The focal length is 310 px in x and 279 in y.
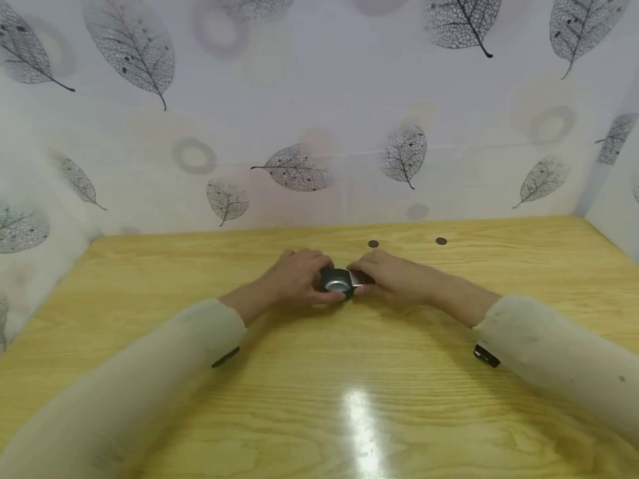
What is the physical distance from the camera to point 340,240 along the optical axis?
0.609 m

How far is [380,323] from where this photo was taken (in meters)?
0.463

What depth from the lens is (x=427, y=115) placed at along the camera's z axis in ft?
1.613

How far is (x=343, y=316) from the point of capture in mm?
476

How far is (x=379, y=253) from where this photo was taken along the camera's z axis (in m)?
0.479

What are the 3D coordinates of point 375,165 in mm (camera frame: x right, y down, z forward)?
(98, -144, 553)

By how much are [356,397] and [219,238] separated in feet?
1.321

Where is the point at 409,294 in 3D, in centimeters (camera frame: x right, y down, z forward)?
(11.8, 8.0, 41.4)

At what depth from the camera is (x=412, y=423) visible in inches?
14.13

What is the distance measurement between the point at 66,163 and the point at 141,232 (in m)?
0.179

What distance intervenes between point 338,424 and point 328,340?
11.5cm

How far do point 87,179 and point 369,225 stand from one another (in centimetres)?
52.4

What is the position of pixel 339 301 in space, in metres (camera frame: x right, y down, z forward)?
(0.029, 0.104, 0.472)

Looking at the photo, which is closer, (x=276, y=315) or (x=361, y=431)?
(x=361, y=431)

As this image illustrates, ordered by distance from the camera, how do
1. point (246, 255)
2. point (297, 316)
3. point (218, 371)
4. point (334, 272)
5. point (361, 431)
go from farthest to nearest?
point (246, 255), point (334, 272), point (297, 316), point (218, 371), point (361, 431)

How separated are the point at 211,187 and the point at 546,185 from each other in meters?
0.616

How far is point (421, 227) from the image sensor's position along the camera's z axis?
631 millimetres

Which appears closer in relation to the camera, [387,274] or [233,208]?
[387,274]

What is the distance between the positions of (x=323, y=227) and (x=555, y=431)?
46.4 centimetres

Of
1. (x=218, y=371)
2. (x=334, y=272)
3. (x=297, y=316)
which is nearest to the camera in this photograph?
(x=218, y=371)

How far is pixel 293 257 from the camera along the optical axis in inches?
18.22

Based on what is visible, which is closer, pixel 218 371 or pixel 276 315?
pixel 218 371

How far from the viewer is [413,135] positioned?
51.3 cm
